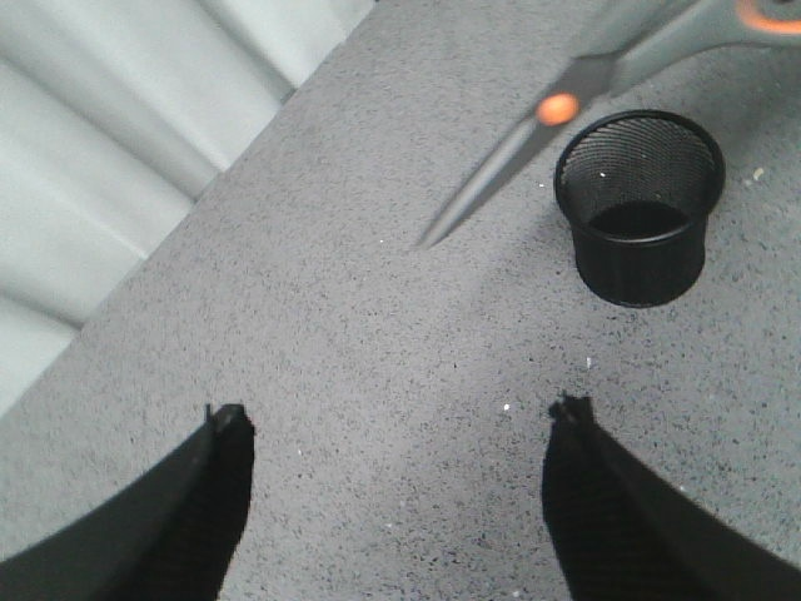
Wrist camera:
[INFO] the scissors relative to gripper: 3.2 inches to the right, 2.9 inches up, 4.7 inches forward
